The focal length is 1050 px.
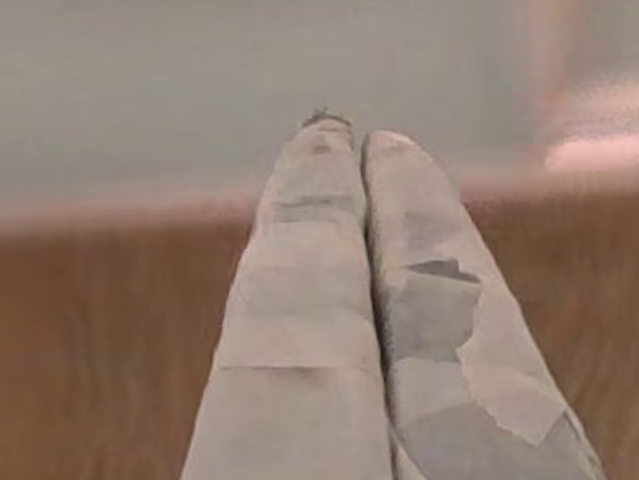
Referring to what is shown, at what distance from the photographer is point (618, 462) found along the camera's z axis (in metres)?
0.68

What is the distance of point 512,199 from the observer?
69.9 centimetres

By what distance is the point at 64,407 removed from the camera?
0.74 m

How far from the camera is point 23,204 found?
27.00 inches

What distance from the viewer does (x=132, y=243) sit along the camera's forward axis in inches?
29.57

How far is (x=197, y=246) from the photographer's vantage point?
0.74 m

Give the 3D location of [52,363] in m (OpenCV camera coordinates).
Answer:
(-0.194, 0.090, 0.750)

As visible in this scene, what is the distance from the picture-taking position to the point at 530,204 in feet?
2.31

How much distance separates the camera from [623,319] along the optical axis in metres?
0.69

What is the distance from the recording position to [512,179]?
2.153 feet
